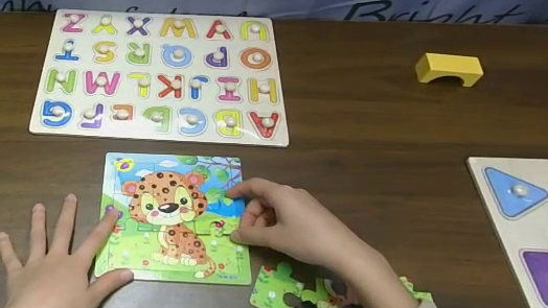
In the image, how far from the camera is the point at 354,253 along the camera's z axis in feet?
1.447

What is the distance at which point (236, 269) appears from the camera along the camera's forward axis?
0.504 meters

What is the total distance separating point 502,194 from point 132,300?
40.3 centimetres

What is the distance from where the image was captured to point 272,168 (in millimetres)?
567

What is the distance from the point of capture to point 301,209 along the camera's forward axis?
18.31 inches

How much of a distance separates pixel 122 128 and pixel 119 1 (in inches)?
8.57

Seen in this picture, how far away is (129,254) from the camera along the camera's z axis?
1.583 feet

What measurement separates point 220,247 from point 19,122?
27.5 centimetres

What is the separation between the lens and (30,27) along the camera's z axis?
0.590m

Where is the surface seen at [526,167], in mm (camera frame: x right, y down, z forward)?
(259, 11, 643)

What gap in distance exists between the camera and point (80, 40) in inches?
23.47

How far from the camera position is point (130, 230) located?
1.621 feet

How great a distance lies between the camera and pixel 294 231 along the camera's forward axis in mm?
457

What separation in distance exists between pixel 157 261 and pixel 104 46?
311 millimetres

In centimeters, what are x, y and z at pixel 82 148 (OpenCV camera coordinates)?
(-21.1, -0.3, 52.5)

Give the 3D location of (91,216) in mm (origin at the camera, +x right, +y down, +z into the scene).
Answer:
(-183, 74, 487)

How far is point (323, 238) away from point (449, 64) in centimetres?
35.6
